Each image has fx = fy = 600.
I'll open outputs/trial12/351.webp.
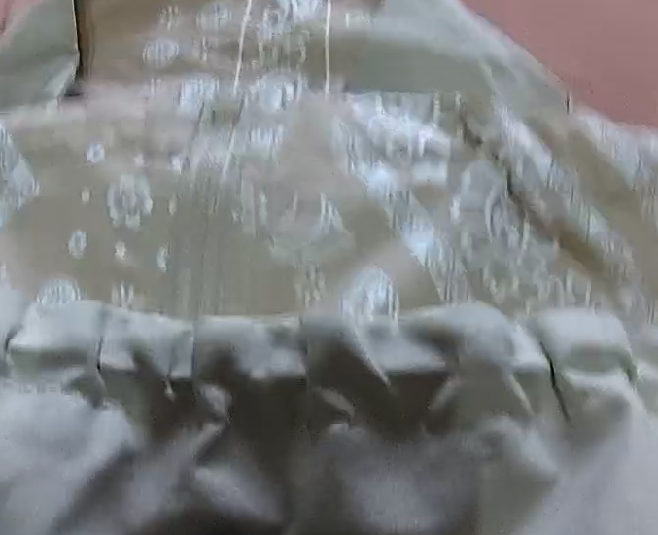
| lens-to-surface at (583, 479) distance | 11 cm |
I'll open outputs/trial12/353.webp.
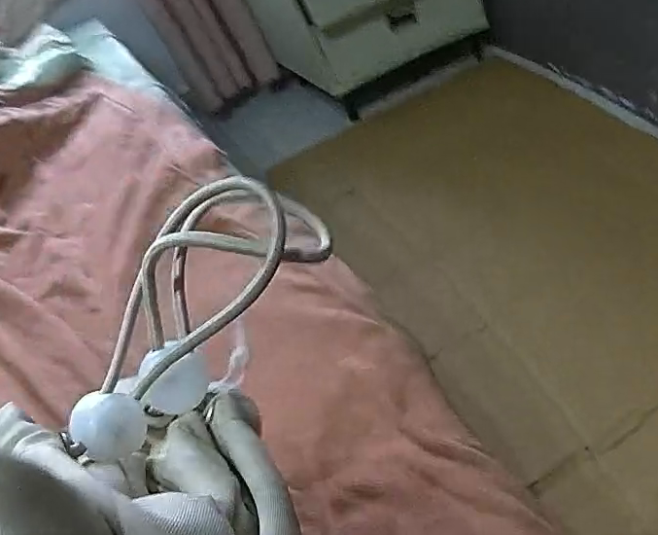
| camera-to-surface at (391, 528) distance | 24 cm |
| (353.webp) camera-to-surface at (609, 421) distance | 67 cm |
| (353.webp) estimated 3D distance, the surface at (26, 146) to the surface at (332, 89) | 75 cm |
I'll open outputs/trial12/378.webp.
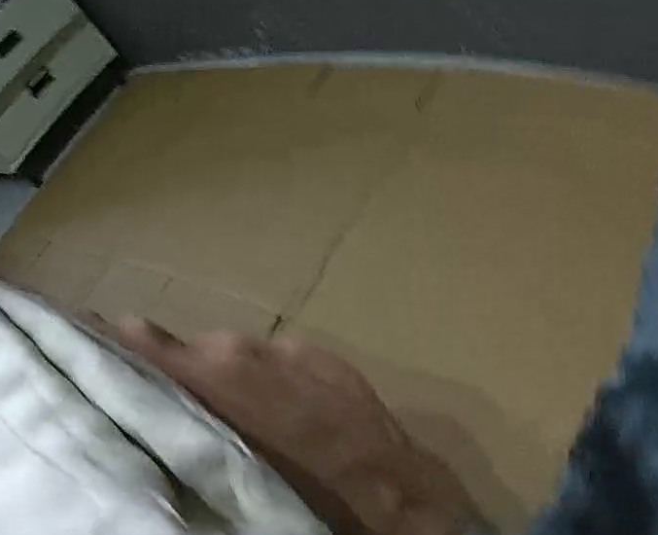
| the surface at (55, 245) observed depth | 116 cm |
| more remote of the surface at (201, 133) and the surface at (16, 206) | the surface at (16, 206) |
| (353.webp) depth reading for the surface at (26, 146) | 71 cm |
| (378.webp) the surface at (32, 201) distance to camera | 133 cm |
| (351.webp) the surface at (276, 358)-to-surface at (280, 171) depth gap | 3 cm |
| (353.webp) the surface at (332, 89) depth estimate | 130 cm |
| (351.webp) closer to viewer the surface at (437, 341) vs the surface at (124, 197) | the surface at (437, 341) |
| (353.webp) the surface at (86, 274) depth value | 46 cm |
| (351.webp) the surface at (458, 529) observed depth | 11 cm |
